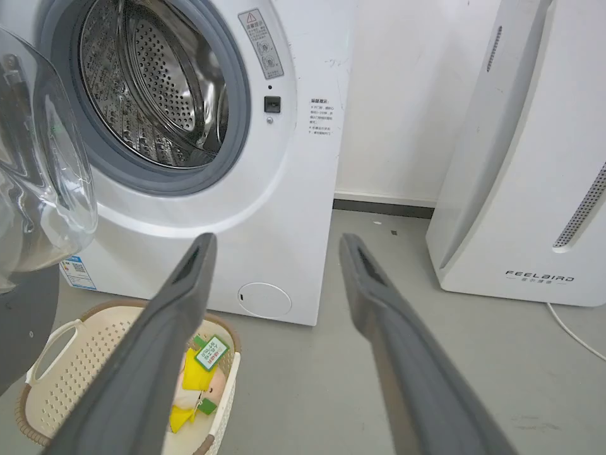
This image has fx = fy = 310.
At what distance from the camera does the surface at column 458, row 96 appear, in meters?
0.850 m

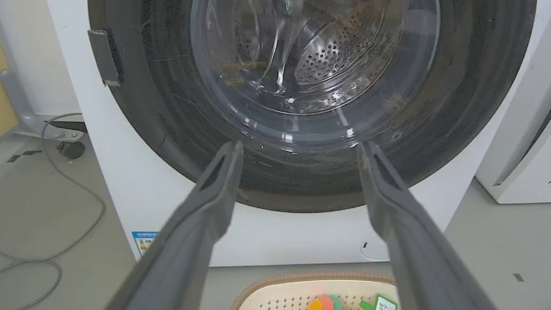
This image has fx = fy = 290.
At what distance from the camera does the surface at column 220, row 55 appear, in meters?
0.388 m

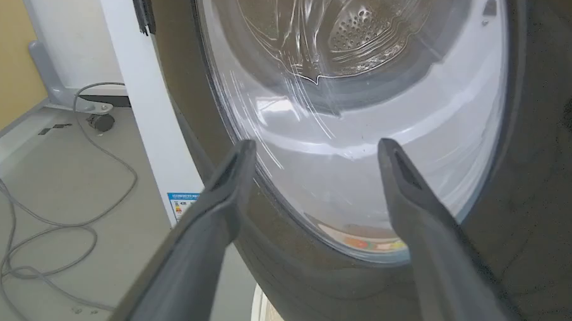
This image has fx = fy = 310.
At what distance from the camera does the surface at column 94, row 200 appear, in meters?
0.792 m

